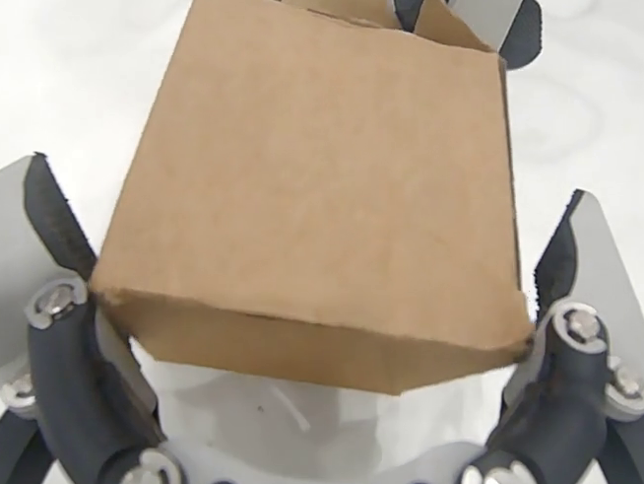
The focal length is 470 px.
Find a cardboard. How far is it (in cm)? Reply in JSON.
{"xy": [313, 218], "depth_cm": 9.0}
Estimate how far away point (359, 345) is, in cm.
9.0
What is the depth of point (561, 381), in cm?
7.4
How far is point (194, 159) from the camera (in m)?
0.09
